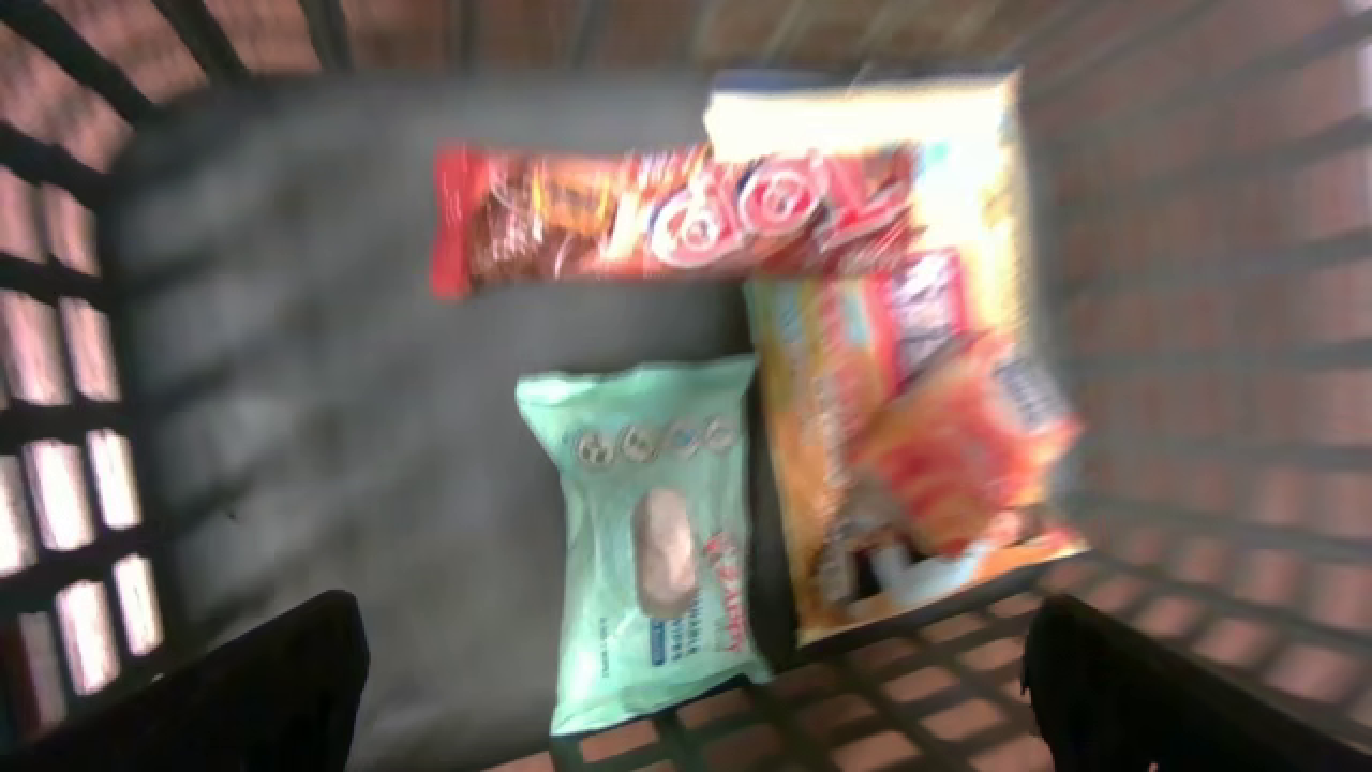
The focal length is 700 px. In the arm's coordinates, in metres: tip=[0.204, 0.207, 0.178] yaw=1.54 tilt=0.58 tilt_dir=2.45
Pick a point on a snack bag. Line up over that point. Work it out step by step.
Snack bag: at (639, 436)
Where the gripper would land: (519, 479)
Gap right in the picture ≈ 0.037 m
Gap up in the picture ≈ 0.016 m
Picture right, in the arm's axes = (cos(yaw), sin(yaw)) = (cos(1.54), sin(1.54)) = (0.031, 1.000)
Picture up, in the arm's axes = (-sin(yaw), cos(yaw)) = (-1.000, 0.031)
Move = gap right * picture right + gap up * picture up = 0.037 * (0.031, 1.000) + 0.016 * (-1.000, 0.031) = (-0.015, 0.037) m
New position = tip + move = (0.204, 0.207) + (-0.015, 0.037) = (0.189, 0.244) m
Distance to move = sqrt((-0.015)^2 + 0.037^2) = 0.040 m
Lined up to begin with (within 0.02 m)? 0.040 >= 0.02, so no
